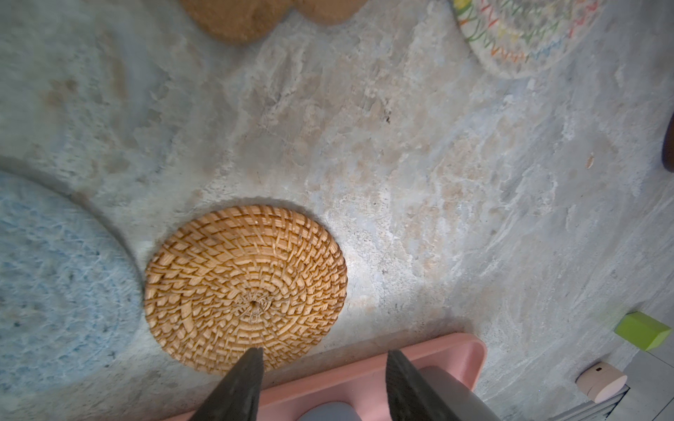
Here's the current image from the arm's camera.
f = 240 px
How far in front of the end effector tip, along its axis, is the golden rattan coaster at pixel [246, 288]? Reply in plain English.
I'd say 40 mm.
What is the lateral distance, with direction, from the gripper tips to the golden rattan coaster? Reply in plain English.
I'd say 42 mm left.
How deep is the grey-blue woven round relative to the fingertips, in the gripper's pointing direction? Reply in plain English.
I'd say 18 mm.
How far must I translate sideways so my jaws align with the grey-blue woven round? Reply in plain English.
Probably 111 mm left.
